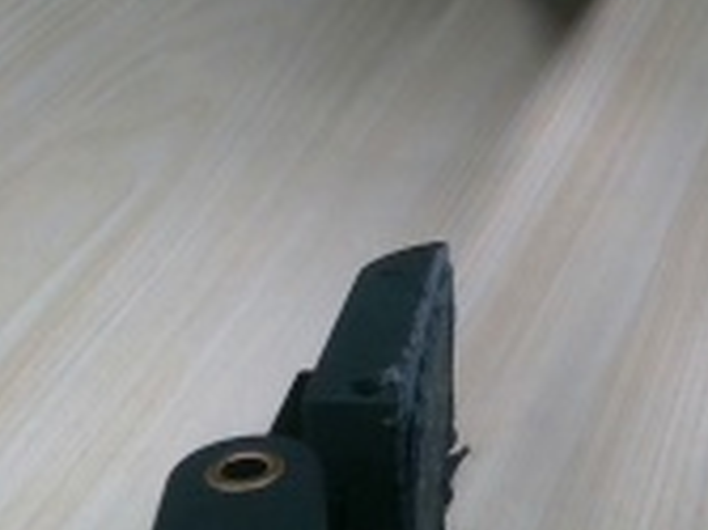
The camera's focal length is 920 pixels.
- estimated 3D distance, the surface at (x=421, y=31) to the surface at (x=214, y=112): 63 millimeters
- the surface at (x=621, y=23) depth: 261 millimeters
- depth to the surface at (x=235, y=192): 237 millimeters
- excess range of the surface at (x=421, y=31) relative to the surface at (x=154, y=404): 64 millimeters
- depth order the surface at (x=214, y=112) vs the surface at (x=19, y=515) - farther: the surface at (x=214, y=112)
